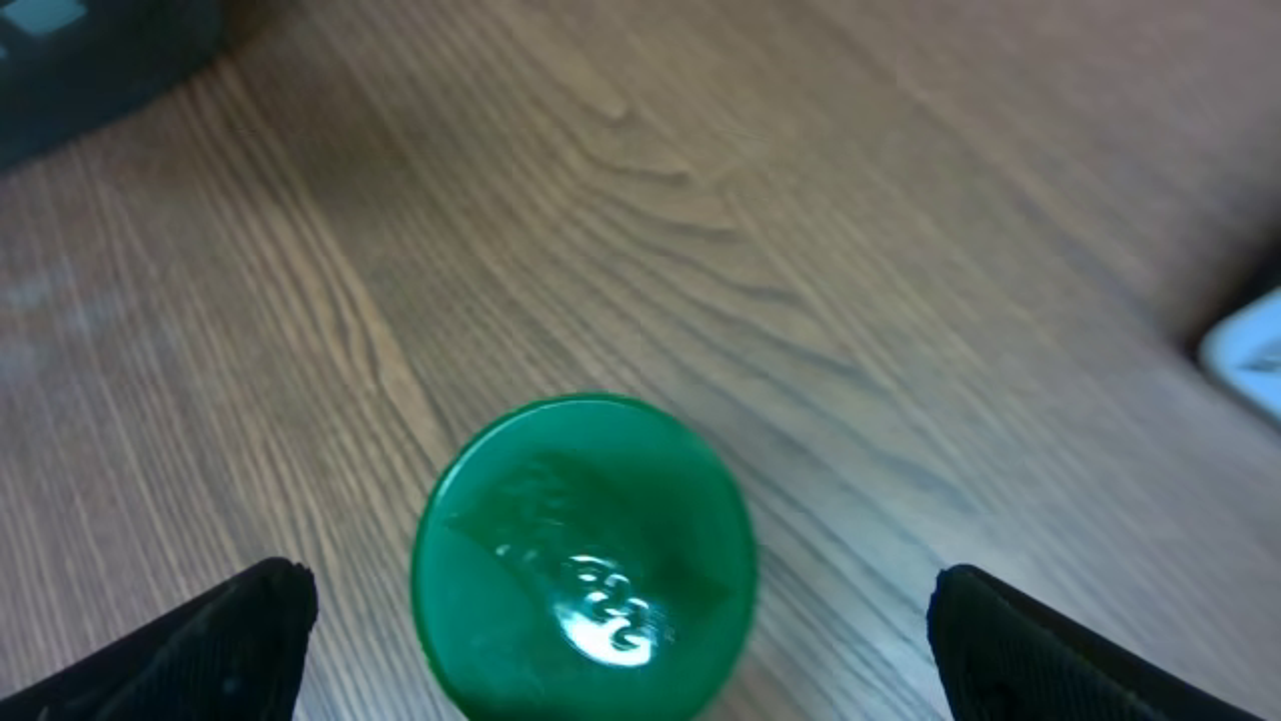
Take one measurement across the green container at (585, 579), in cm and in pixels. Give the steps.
Real span ≈ 6.3 cm
Edges: (413, 557), (753, 557)
Span in pixels = 753 − 413 = 340 px
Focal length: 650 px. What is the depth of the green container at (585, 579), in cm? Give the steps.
Depth = focal length × real span ÷ span in pixels = 650 × 6.3 ÷ 340 = 12.0 cm
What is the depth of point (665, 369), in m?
0.219
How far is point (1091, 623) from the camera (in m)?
0.183
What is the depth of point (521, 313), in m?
0.230
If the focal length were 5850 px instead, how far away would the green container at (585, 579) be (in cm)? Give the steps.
Depth = focal length × real span ÷ span in pixels = 5850 × 6.3 ÷ 340 = 108.4 cm
